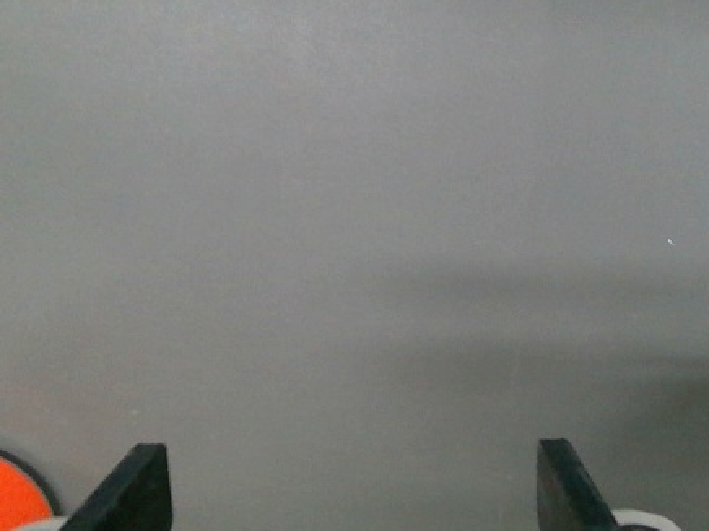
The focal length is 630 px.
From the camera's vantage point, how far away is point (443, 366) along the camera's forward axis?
613 millimetres

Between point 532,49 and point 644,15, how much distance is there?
101 mm

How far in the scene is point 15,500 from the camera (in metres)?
0.62

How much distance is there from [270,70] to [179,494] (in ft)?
1.43

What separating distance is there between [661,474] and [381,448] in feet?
0.93

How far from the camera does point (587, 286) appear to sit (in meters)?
0.58

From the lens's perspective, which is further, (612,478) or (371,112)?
(612,478)

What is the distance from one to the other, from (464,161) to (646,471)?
1.198ft

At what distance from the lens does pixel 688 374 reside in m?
0.60

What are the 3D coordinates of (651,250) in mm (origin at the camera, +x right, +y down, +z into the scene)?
(278, -14, 572)

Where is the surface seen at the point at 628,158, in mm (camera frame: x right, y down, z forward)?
(249, -98, 554)

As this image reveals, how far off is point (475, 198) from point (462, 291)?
89 mm

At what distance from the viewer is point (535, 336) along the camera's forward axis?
59.9cm

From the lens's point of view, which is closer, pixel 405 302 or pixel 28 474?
pixel 405 302

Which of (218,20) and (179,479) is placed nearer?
(218,20)

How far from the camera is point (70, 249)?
611mm

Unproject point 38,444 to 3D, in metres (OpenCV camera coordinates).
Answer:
(-0.318, 0.180, 0.660)

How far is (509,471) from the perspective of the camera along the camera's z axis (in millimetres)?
634

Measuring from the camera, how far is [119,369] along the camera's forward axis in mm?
636

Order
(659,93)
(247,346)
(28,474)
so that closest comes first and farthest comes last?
(659,93) → (247,346) → (28,474)

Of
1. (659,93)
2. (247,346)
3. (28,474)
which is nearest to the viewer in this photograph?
(659,93)

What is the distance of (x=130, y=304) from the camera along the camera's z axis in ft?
2.04

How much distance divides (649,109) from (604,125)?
0.140 feet
